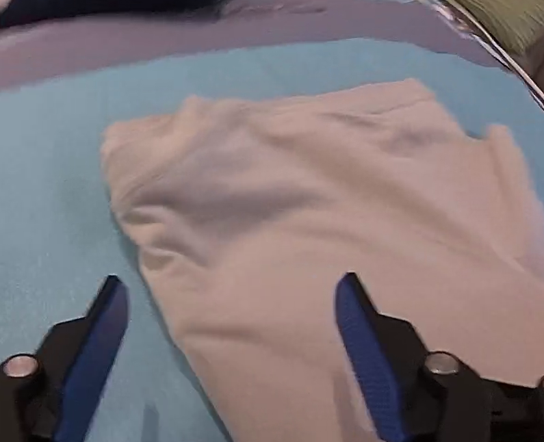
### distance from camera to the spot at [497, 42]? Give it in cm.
About 81.1 centimeters.

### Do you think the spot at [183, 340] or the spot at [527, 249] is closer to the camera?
The spot at [183, 340] sits closer.

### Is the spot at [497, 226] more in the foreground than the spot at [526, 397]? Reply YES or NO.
NO

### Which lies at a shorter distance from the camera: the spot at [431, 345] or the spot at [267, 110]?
The spot at [431, 345], it seems.

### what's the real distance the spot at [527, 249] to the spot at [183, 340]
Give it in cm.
20.5 centimeters or so.

